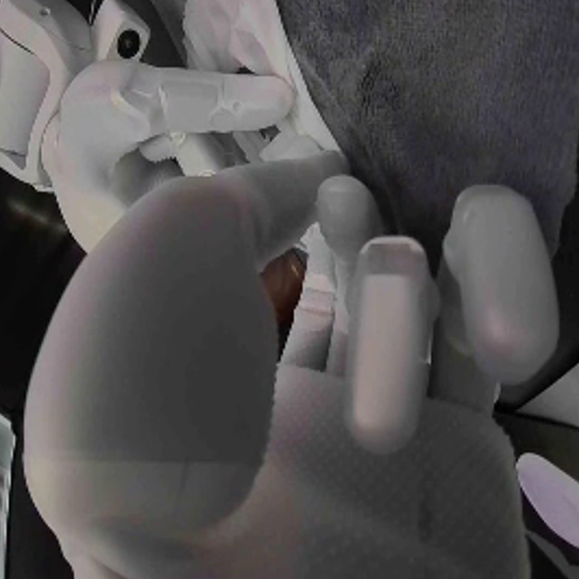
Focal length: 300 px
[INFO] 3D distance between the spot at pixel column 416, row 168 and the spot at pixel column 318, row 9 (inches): 2.2
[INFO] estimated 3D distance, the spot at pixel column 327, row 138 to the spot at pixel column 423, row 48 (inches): 2.6
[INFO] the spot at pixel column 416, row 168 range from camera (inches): 3.7
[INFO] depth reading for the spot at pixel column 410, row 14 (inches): 2.3
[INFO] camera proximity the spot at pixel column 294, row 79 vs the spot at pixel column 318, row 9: spot at pixel column 318, row 9
